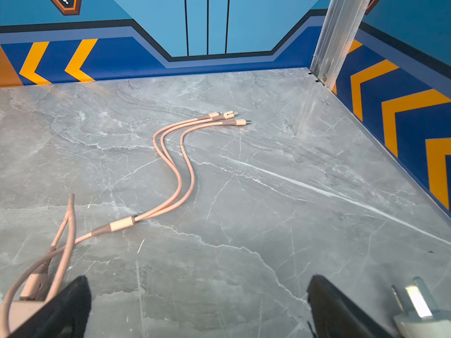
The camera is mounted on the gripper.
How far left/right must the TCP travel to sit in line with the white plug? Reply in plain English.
Roughly 13.6 cm to the right.
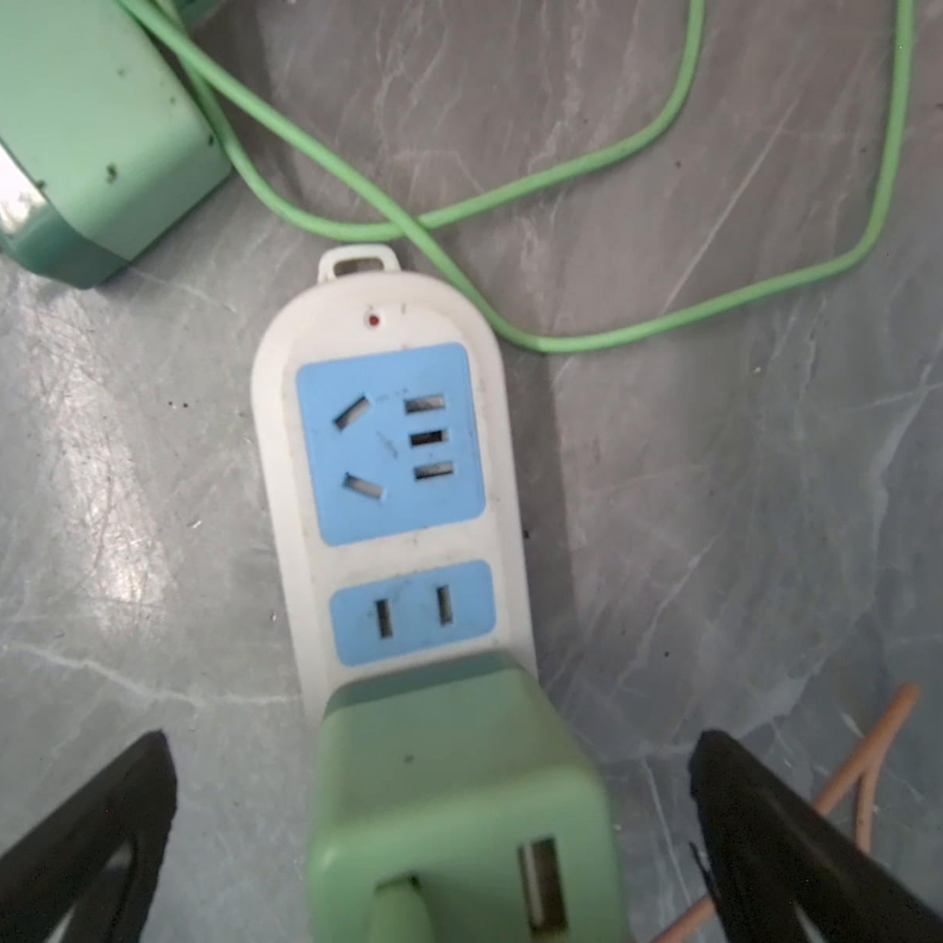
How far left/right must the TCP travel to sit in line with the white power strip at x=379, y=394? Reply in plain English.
Roughly 1.2 cm to the left.
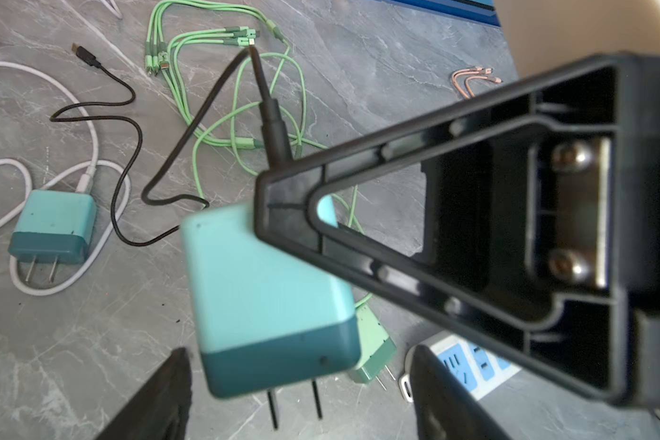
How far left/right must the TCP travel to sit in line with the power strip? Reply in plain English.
Roughly 15.9 cm to the right.
